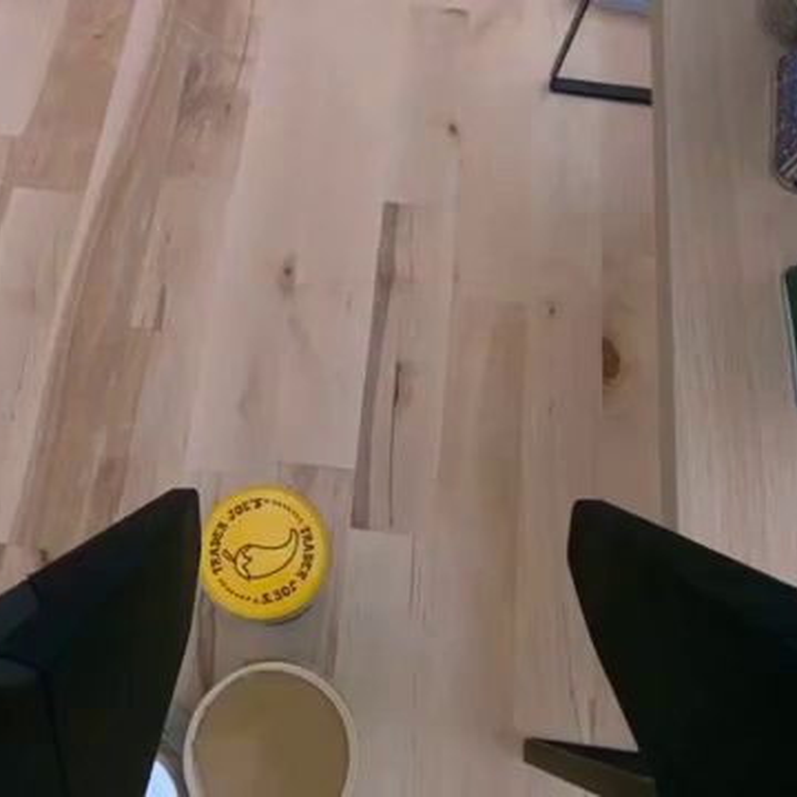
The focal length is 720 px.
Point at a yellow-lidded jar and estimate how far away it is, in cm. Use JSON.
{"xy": [264, 552], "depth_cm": 26.0}
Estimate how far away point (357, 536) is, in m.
0.370
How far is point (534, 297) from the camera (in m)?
0.415
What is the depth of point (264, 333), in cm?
40.4
